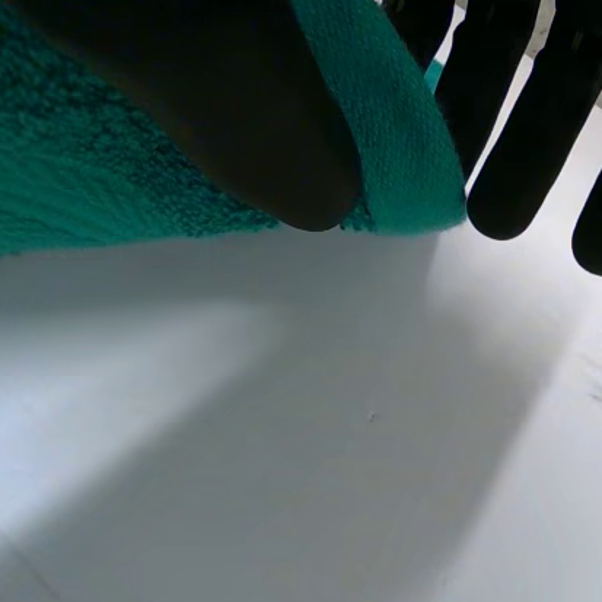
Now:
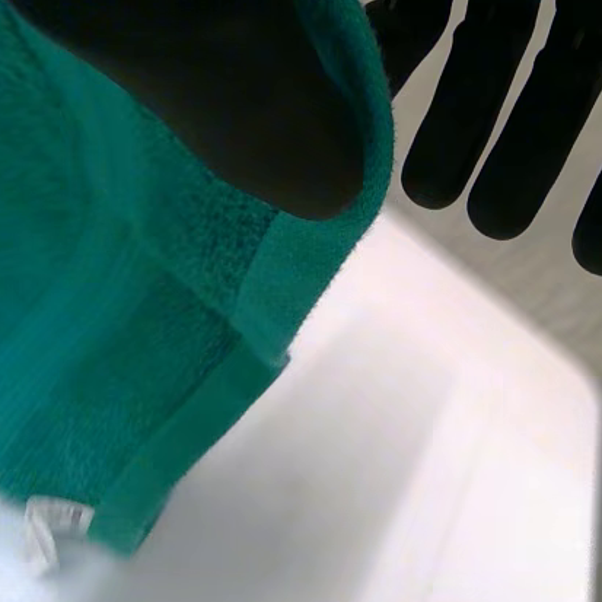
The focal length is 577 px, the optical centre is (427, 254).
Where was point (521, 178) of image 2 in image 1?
moved
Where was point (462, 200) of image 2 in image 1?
out of view
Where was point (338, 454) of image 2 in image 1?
out of view
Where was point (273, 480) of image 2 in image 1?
[588, 405]
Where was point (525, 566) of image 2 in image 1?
out of view
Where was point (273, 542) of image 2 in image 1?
out of view
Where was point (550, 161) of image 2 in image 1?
on the gripper
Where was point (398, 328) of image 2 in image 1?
out of view
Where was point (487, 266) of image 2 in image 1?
out of view
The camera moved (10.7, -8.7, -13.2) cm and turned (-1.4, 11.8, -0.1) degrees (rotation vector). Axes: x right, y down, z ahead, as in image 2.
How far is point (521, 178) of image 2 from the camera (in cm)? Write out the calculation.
Match in image 1: it moved, so can't triangulate
Estimated depth ≈ 13.0 cm
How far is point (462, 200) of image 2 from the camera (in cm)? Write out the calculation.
Match in image 1: out of view, so can't triangulate
Estimated depth ≈ 65.7 cm
